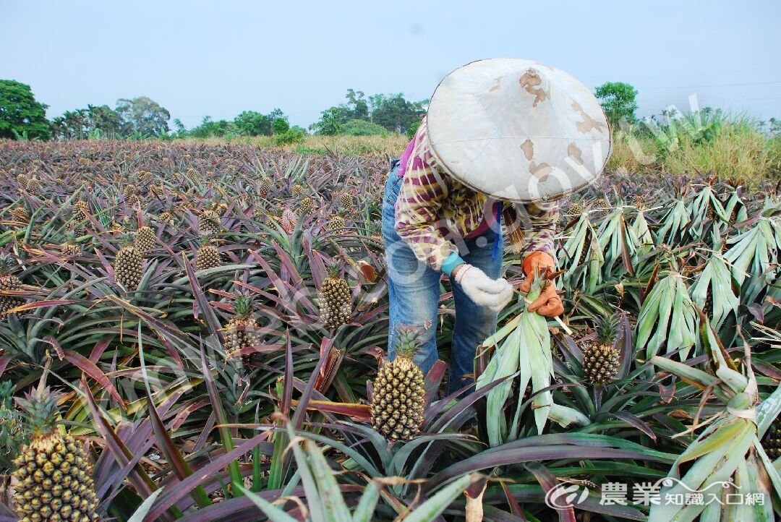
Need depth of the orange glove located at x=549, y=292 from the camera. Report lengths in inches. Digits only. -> 51.6
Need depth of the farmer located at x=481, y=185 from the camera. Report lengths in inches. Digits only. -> 50.5
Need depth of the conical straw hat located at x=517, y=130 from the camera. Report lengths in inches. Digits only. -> 49.6
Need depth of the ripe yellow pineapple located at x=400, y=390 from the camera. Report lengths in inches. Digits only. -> 44.9
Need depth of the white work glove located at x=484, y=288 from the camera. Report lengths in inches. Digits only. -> 54.8
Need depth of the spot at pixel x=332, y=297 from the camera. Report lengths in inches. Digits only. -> 72.4
